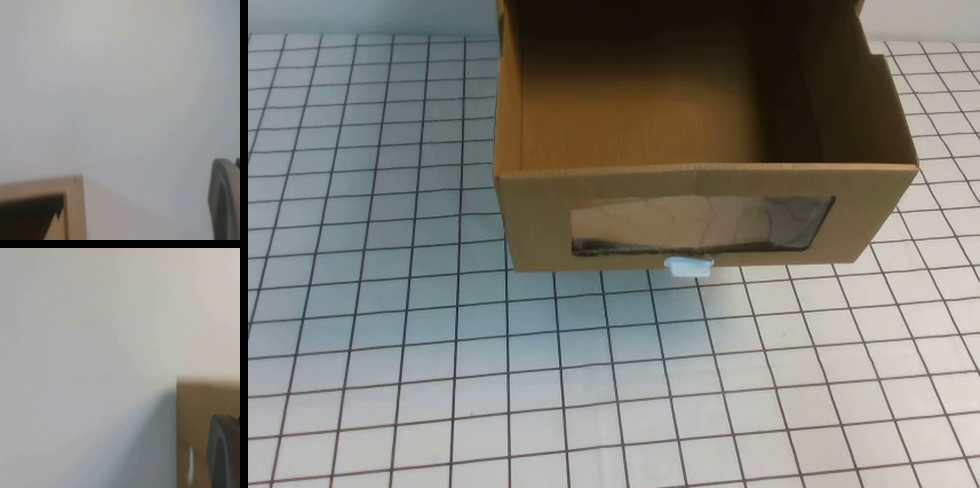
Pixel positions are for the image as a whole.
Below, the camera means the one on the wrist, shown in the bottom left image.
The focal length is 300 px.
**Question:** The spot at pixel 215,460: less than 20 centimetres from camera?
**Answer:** yes

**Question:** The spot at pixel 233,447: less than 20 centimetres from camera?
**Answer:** yes

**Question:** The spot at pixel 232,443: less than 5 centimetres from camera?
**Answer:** no

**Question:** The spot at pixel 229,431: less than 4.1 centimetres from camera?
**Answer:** no

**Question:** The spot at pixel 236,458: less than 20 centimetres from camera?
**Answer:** yes

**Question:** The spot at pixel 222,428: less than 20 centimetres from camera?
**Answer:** yes

